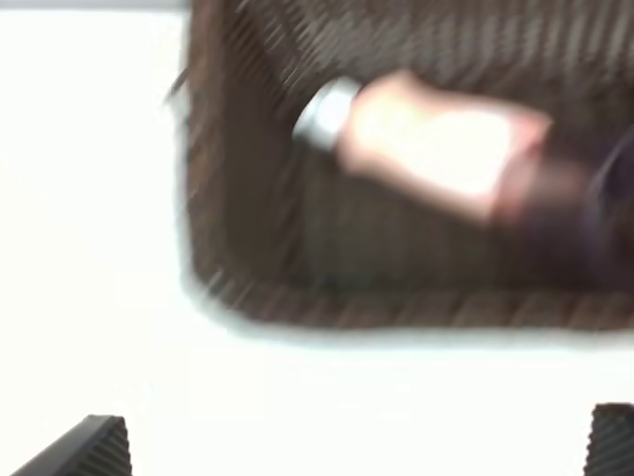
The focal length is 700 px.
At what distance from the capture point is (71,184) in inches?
15.20

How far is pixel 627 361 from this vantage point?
335 millimetres

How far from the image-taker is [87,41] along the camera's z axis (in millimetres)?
412

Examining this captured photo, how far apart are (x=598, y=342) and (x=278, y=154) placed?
195 millimetres

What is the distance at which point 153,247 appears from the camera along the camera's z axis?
0.37 m

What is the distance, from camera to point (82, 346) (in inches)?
13.96

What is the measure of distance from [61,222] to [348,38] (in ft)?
0.62

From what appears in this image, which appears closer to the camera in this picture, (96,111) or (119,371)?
(119,371)

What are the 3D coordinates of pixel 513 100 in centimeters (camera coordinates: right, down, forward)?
(11.5, -8.1, 41.3)

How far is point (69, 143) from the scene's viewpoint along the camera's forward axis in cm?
39.4

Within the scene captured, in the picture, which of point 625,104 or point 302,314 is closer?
point 302,314

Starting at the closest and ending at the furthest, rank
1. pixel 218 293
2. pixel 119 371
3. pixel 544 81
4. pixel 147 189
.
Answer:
pixel 218 293, pixel 119 371, pixel 147 189, pixel 544 81

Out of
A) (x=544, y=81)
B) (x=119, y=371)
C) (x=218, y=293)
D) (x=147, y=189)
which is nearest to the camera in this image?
(x=218, y=293)

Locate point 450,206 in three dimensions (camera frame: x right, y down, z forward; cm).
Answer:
(7.3, -1.7, 38.4)

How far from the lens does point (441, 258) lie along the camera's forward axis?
1.226ft

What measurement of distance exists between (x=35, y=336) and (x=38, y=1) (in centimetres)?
20.0

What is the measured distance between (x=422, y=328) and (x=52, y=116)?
23.7cm

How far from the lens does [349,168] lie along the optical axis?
39.7 cm

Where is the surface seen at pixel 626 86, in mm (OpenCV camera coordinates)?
(181, -88, 411)

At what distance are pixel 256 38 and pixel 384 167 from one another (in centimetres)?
9.9

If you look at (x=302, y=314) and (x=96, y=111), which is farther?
(x=96, y=111)

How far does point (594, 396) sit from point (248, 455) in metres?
0.17

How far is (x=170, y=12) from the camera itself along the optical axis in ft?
1.38
